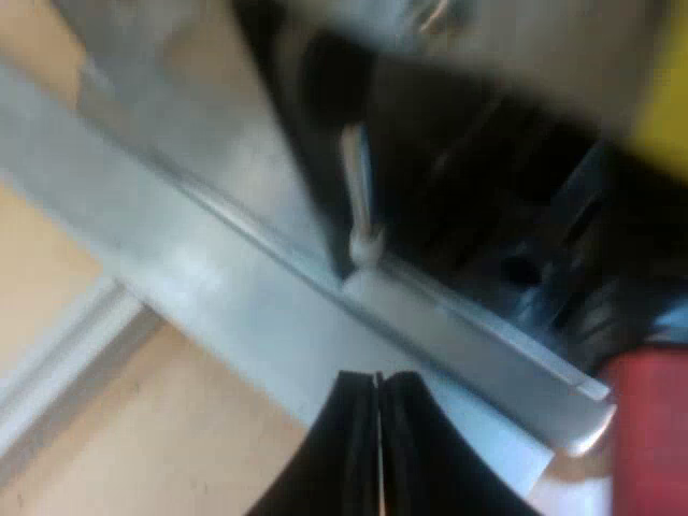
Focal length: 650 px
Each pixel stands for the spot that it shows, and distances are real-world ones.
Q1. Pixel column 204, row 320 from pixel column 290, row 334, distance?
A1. 1.5 inches

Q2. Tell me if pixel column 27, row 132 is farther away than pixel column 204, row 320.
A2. yep

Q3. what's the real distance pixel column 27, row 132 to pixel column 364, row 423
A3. 12.1 inches

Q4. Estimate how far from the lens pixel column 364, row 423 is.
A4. 3.8 inches

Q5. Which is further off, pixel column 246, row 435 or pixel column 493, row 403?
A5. pixel column 246, row 435

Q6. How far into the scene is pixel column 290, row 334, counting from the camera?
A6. 11.0 inches

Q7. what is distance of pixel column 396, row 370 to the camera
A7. 10.6 inches

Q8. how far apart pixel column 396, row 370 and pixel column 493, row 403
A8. 1.6 inches

